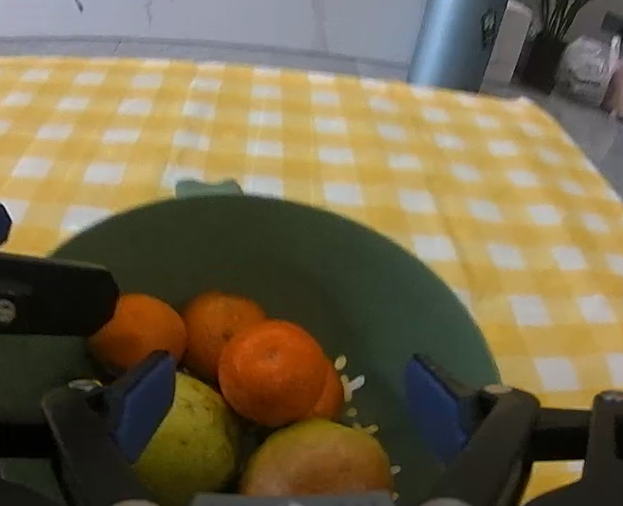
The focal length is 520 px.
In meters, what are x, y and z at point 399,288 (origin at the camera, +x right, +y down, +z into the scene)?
(0.042, 0.017, 0.247)

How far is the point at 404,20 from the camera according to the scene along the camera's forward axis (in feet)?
5.318

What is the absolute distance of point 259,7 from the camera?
5.158 feet

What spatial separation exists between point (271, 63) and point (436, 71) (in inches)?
20.67

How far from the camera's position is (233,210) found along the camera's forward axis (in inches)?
9.98

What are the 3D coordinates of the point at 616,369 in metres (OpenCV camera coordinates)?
(0.210, 0.081, 0.314)

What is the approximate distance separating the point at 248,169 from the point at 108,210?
0.386 feet

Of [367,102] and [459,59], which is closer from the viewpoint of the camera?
[367,102]

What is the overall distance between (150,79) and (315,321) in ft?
1.183

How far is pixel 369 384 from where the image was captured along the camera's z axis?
0.871 feet

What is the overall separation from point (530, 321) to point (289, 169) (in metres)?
0.220

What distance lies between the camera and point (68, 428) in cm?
7.8

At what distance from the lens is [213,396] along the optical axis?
0.662 ft

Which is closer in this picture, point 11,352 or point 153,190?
point 11,352

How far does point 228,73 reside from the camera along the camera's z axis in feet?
1.781

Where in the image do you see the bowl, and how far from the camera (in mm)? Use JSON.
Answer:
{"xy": [270, 242], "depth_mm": 261}

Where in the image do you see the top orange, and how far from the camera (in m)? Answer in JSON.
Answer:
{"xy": [274, 372], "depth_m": 0.196}

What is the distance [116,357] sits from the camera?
217mm

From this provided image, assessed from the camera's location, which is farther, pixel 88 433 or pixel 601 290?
pixel 601 290
